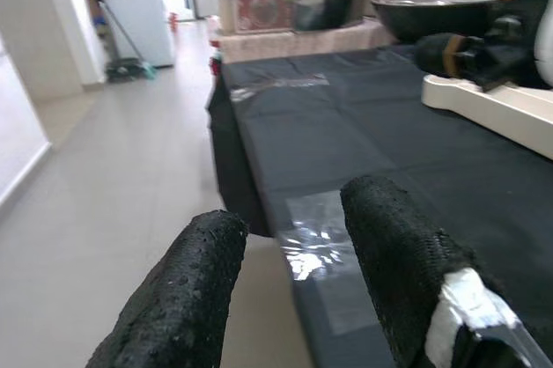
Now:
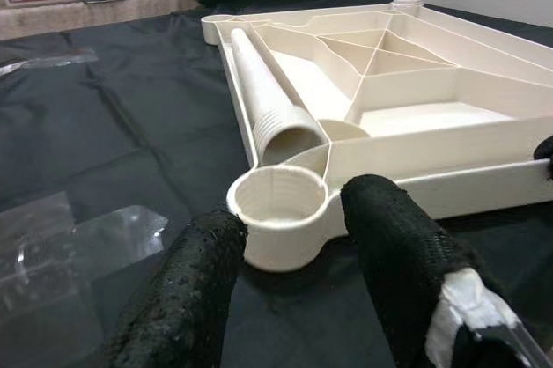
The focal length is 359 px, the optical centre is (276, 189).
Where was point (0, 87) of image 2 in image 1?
[262, 101]
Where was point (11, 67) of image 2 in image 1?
[265, 84]
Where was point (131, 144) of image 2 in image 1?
[386, 161]
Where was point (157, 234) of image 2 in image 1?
hidden
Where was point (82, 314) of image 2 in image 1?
hidden
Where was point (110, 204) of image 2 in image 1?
hidden
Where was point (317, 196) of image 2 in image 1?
out of view
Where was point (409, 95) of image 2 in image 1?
out of view
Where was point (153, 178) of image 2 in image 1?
[416, 191]
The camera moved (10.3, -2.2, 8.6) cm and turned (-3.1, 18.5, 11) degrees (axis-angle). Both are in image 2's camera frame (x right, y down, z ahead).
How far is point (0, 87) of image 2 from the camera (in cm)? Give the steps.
In image 1: (262, 101)
Lens distortion: small
Without the rotation = (262, 101) rotated by (3.1, -18.5, -11) degrees = (119, 89)
Parallax in x = 119 - 0 = 119 px
Pixels from centre = 119 - 276 = -157 px
Depth = (focal length * move right - pixels from centre * move ahead) / parallax = (359 * 10.3 - (-157) * 8.6) / 119 = (3697.7 - (-1350.2)) / 119 = 5047.9 / 119 = 42.4 cm
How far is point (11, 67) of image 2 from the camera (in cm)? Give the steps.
In image 1: (265, 84)
Lens distortion: small
Without the rotation = (265, 84) rotated by (3.1, -18.5, -11) degrees = (118, 70)
Parallax in x = 118 - 11 = 107 px
Pixels from centre = 118 - 276 = -158 px
Depth = (focal length * move right - pixels from centre * move ahead) / parallax = (359 * 10.3 - (-158) * 8.6) / 107 = (3697.7 - (-1358.8)) / 107 = 5056.5 / 107 = 47.3 cm
